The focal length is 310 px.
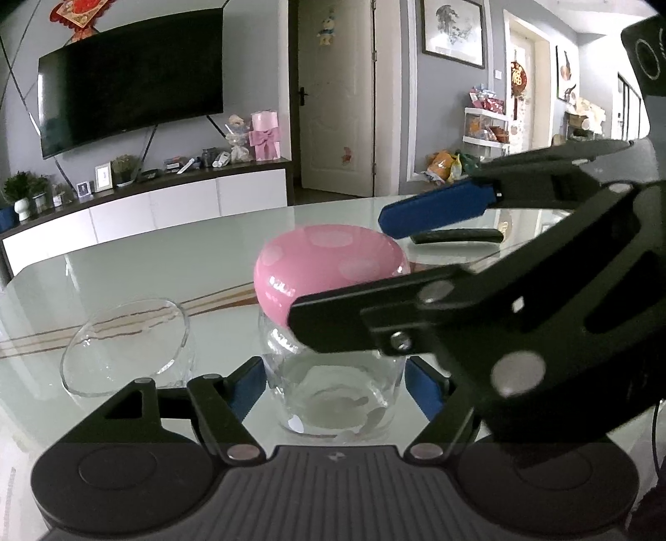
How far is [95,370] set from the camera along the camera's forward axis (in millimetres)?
202

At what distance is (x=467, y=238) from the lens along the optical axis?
0.411 m

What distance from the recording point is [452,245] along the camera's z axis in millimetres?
406

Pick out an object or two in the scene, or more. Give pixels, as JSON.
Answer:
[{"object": "glass table", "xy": [146, 266]}]

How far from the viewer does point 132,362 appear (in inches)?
8.44

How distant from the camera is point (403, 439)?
16.9 cm

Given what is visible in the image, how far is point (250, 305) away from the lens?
0.303 metres

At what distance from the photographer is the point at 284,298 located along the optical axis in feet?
0.322
